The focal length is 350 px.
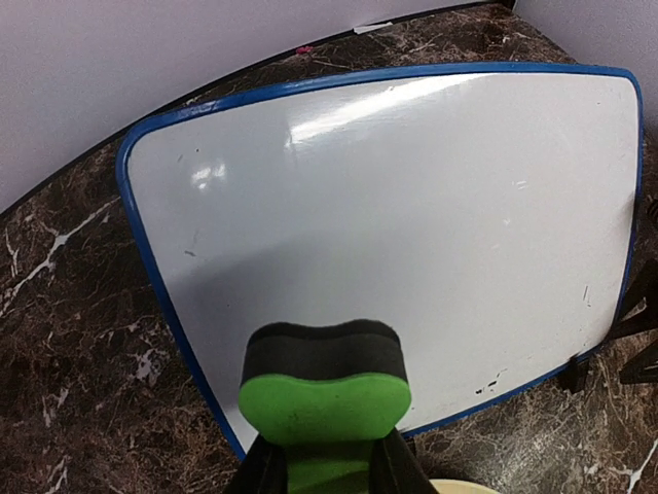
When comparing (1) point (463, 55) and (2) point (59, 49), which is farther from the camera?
(1) point (463, 55)

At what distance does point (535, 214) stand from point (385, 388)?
14.5cm

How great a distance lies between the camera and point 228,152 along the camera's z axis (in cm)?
13.0

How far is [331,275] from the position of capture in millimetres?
155

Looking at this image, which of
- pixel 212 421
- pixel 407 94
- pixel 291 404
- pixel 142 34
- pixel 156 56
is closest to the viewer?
pixel 291 404

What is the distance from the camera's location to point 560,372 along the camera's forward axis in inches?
9.30

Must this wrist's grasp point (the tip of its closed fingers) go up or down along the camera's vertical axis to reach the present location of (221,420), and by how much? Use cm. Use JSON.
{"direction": "down", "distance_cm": 4.2}

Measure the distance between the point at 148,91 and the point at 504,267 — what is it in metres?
0.39

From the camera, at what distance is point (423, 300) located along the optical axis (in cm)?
16.8

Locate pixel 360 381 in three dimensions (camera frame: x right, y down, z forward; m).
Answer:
(0.008, 0.027, 0.067)

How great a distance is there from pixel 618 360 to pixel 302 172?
1.088ft

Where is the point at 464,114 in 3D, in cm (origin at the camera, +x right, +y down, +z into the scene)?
(6.3, -5.9, 13.9)

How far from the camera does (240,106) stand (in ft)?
0.41

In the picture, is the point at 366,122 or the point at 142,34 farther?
the point at 142,34

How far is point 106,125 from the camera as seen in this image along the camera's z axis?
344 mm

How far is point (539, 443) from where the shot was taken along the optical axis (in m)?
0.21

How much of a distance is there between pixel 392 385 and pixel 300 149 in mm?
97

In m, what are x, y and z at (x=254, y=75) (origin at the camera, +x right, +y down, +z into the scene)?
(-0.075, -0.198, 0.368)

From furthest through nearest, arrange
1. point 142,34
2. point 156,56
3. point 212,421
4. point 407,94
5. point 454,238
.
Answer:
point 156,56 > point 142,34 > point 212,421 > point 454,238 > point 407,94

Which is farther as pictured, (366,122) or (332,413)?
(366,122)

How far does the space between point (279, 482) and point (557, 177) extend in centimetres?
18.6

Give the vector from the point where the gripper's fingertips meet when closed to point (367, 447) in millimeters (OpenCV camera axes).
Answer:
(9, -6, -17)

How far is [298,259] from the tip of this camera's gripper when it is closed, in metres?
0.08

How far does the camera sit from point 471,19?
439mm

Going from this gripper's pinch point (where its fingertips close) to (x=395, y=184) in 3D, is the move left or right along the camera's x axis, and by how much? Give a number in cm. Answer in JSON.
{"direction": "right", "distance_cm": 2.9}

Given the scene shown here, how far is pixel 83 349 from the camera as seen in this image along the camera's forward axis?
0.801 ft

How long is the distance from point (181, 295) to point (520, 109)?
0.18m
